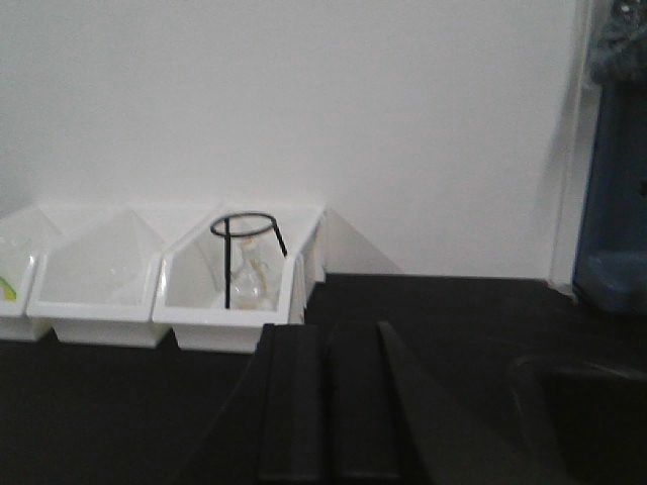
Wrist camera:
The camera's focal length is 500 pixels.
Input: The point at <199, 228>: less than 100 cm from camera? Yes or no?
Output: Yes
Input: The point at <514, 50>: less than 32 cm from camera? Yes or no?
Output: No
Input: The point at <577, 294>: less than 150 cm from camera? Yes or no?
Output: Yes
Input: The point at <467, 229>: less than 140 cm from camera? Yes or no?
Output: Yes
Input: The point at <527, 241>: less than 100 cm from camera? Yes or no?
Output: Yes
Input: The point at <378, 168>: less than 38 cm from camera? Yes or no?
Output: No
